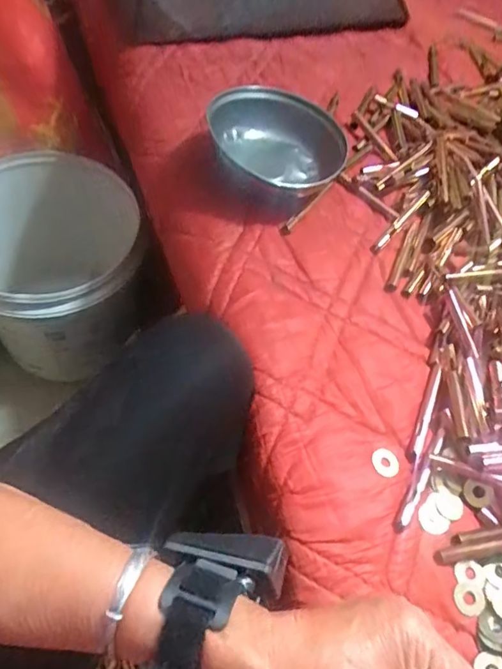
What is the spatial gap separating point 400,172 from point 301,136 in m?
0.113

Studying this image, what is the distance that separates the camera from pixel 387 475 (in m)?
0.382

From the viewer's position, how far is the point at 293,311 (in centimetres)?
44.4

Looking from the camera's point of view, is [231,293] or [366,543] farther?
[231,293]

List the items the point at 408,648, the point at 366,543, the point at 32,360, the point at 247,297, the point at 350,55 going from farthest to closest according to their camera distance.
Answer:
the point at 32,360, the point at 350,55, the point at 247,297, the point at 366,543, the point at 408,648

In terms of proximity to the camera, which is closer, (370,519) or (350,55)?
(370,519)

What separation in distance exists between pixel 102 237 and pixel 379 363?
661 millimetres

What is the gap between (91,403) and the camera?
0.342 metres

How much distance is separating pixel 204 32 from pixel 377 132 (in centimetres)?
25.5

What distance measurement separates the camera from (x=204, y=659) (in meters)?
0.237

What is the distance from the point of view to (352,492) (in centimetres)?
37.0

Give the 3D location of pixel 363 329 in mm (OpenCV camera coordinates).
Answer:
(100, -4, 449)

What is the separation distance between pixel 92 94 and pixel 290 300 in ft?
1.681

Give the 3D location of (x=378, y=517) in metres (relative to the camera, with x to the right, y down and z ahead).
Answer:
(0.092, 0.132, 0.365)

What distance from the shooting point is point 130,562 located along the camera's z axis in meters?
0.269

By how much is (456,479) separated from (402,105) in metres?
0.446

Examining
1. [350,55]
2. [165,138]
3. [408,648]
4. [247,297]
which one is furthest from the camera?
[350,55]

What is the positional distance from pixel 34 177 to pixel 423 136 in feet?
1.823

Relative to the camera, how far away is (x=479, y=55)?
68.6cm

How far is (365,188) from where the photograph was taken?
20.47 inches

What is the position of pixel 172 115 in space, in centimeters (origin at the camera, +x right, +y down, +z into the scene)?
(-8.4, -23.6, 54.2)

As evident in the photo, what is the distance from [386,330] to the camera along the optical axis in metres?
0.452

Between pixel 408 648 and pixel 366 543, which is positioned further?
pixel 366 543
